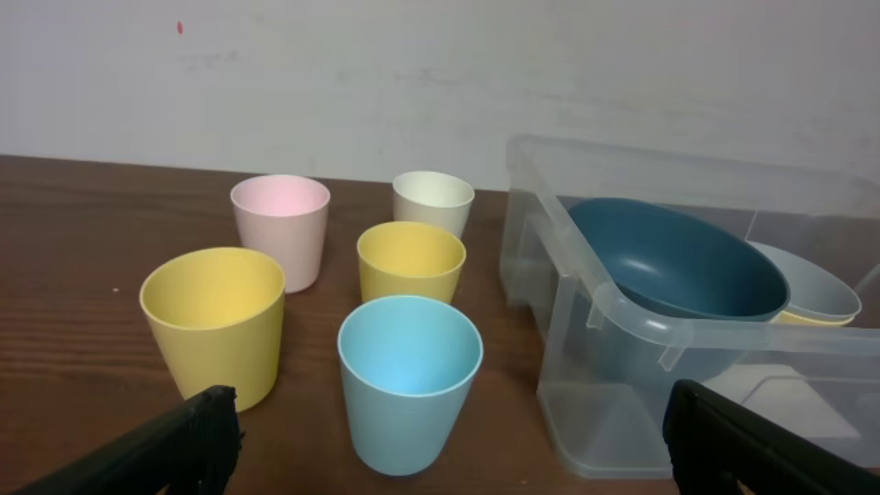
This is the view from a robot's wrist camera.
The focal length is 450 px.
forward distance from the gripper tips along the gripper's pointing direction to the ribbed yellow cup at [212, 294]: 17.8 cm.
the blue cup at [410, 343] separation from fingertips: 18.4 cm.
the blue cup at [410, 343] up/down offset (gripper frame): Down: 10.2 cm.
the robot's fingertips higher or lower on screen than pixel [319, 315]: Lower.
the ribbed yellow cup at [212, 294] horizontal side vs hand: Left.
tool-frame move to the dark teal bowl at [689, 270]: Right: 22.0 cm, down: 12.0 cm and forward: 27.8 cm.
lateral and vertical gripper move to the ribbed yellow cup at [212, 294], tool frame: Left: 15.2 cm and down: 8.4 cm.
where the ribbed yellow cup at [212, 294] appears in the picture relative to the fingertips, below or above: Above.
